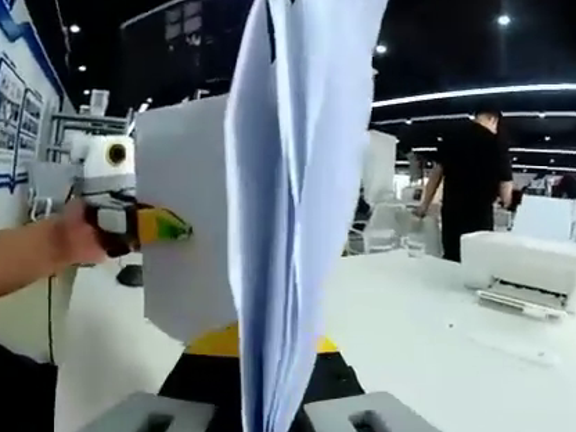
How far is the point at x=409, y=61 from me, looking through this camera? Roughly 324.3 cm.
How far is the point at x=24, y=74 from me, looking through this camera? Roughly 192.5 cm.
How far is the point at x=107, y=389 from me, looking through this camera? Roughly 21.8 cm.
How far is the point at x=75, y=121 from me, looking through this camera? Roughly 388.6 cm.
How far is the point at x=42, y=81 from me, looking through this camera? Roughly 262.8 cm.
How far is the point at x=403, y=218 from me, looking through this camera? Roughly 310.5 cm.
